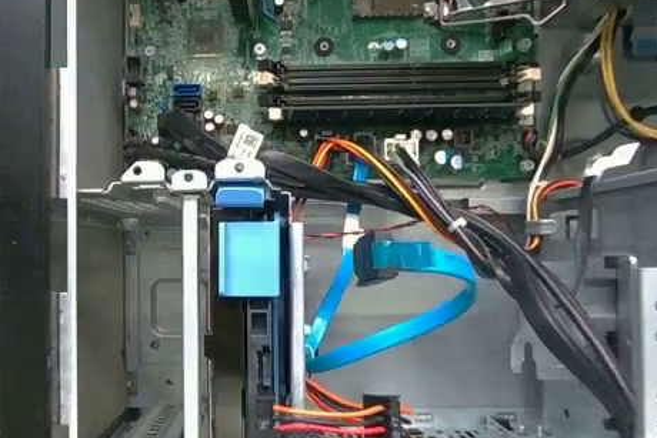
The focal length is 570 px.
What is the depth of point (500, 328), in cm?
34.6
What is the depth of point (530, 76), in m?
0.311
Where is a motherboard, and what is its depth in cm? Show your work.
Pixel: (283, 10)
Edge pixels: (129, 36), (534, 36)
Size in pixels = 534 - 129 = 405 px
True size: about 24.0 cm
Depth = focal length * true size / size in pixels = 570 * 24.0 / 405 = 33.8 cm
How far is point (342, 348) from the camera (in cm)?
24.4
